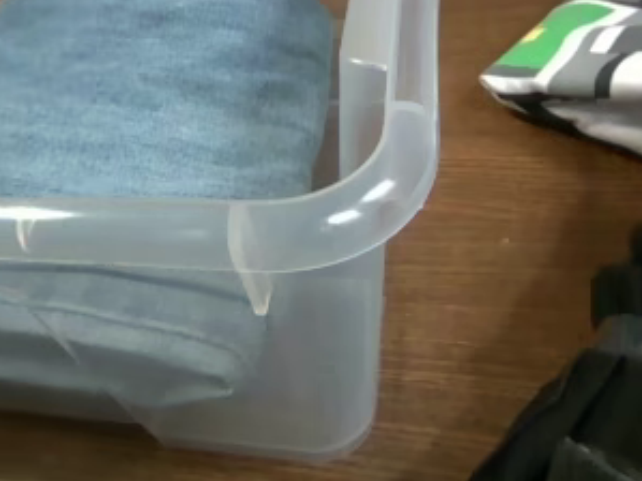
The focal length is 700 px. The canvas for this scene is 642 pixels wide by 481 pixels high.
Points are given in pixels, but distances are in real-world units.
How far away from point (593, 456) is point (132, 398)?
0.142 metres

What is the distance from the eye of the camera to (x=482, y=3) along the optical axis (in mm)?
379

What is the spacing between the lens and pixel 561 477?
98mm

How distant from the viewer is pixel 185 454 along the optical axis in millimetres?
232

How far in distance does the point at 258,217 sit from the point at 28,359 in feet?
0.344

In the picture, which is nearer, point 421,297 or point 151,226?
point 151,226

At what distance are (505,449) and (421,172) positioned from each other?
0.348 ft

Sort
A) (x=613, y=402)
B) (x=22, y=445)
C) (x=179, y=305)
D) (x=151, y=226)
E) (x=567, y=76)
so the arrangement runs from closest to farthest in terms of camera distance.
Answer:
1. (x=151, y=226)
2. (x=179, y=305)
3. (x=613, y=402)
4. (x=22, y=445)
5. (x=567, y=76)

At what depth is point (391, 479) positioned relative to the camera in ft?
0.729

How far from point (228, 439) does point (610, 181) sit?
0.594 feet

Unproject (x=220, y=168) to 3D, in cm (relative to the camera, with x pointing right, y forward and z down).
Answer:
(-3.3, 22.4, -2.3)

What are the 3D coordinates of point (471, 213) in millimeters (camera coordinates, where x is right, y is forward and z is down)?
(59, 288, -11)

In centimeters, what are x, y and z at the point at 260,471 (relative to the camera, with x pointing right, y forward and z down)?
(-2.0, 22.7, 7.5)

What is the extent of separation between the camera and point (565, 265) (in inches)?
10.54

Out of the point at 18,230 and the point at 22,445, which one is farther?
the point at 22,445

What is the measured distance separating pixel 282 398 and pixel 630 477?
119 mm

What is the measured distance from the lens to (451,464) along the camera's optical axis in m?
0.224

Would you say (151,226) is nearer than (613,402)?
Yes

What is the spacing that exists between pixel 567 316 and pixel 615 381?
66 millimetres

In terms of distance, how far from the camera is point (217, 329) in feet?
0.527

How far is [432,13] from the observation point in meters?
0.156

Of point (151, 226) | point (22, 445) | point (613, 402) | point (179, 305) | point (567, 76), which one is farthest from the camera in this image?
point (567, 76)

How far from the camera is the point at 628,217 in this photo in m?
0.279
